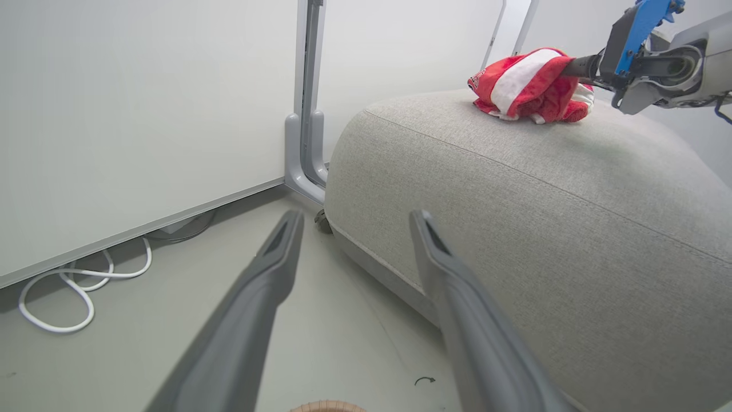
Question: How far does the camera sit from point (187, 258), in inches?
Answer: ~21.7 in

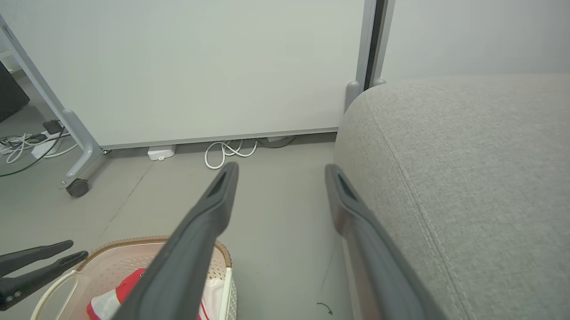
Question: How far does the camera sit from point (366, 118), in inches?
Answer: ~13.4 in

